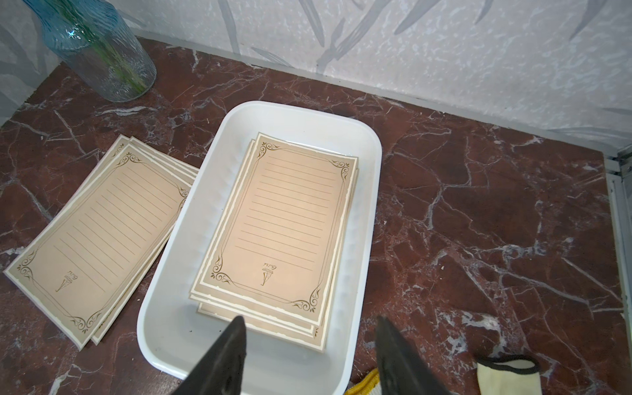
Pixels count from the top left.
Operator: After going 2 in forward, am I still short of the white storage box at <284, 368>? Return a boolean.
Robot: true
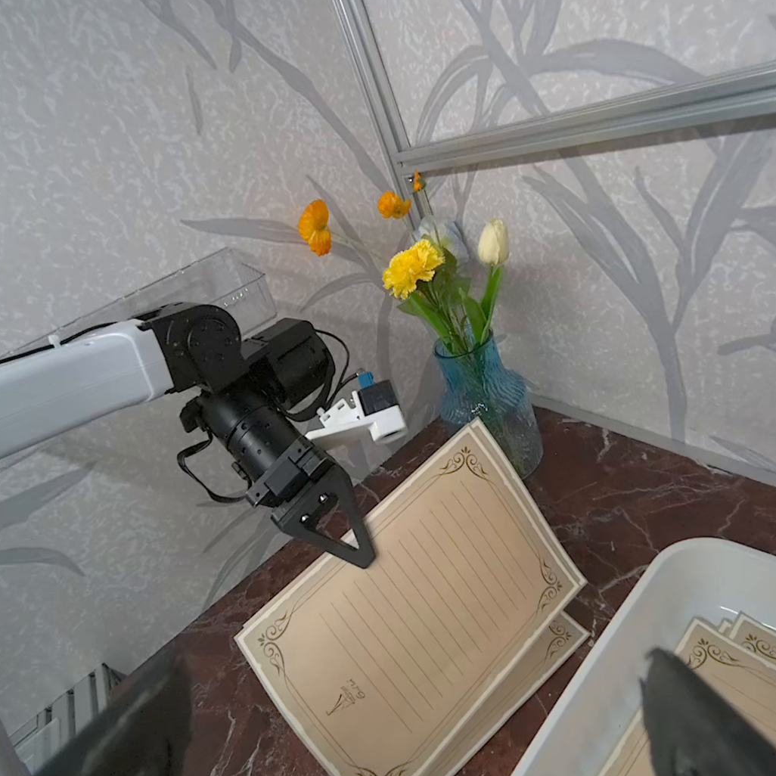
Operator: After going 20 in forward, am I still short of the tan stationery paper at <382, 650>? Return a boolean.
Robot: false
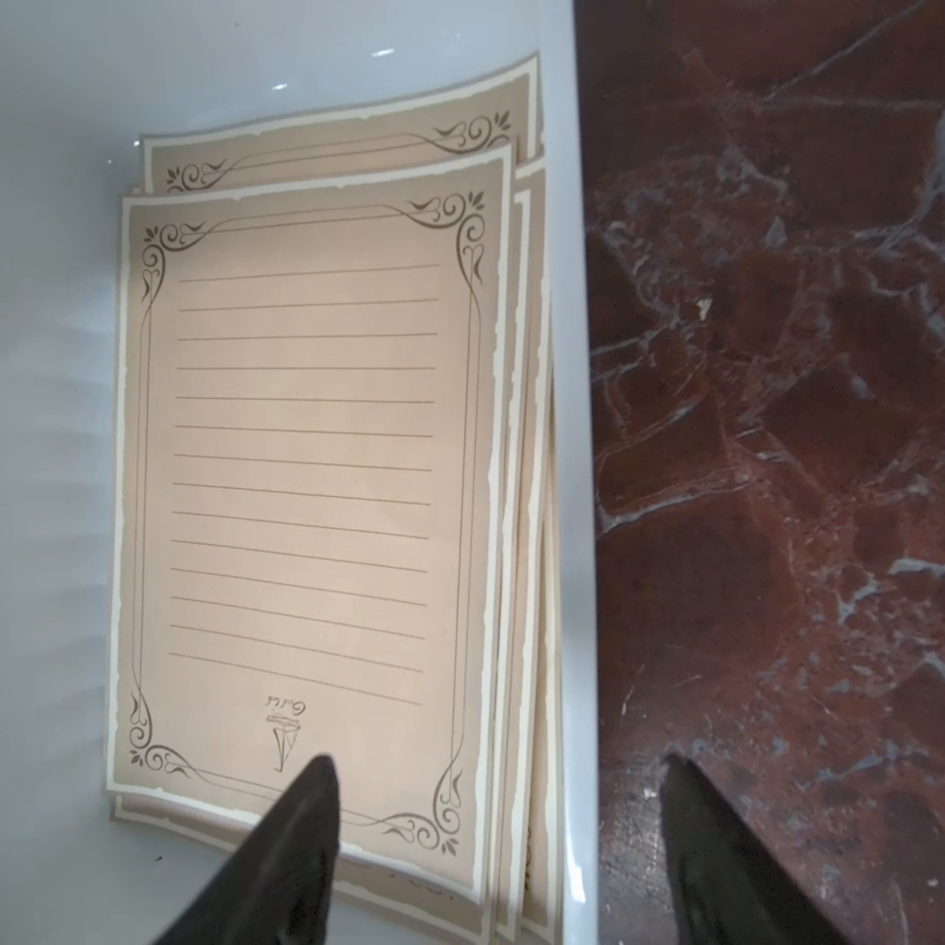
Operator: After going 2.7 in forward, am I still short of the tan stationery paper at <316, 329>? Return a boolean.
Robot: true
